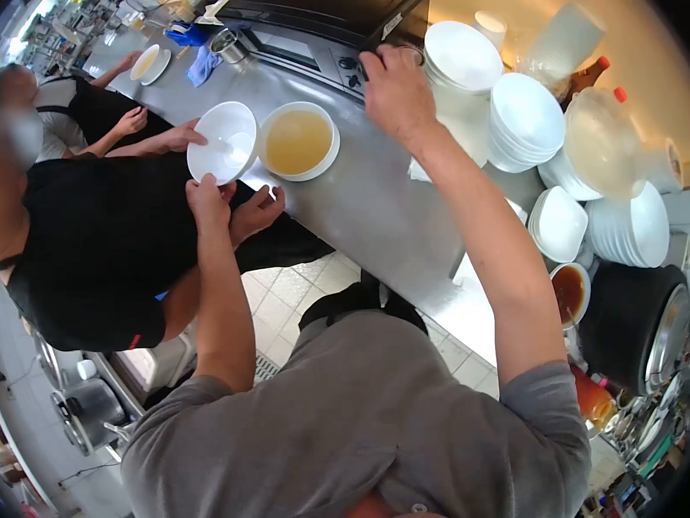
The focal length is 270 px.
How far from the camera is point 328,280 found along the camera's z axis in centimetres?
162.2

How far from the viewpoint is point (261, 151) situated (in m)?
0.576

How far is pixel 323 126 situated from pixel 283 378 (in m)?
0.502

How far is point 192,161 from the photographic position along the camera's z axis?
463 mm

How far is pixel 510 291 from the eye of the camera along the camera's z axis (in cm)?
26.5

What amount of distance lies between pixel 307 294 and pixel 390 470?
5.050ft

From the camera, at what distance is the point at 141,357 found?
1.141 meters

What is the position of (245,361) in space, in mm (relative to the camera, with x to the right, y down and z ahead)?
(-156, 163, 375)

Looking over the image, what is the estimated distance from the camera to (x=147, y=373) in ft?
3.677

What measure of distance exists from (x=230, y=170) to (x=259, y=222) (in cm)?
12.9

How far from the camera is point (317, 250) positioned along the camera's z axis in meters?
1.356

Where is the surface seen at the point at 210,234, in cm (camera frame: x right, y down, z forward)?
(-22.6, -4.1, 40.7)

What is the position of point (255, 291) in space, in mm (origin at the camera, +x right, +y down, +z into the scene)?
(-601, 216, 1705)

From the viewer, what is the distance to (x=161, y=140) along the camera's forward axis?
0.429m

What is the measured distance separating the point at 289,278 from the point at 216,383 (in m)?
1.421

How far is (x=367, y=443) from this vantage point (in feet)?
0.562
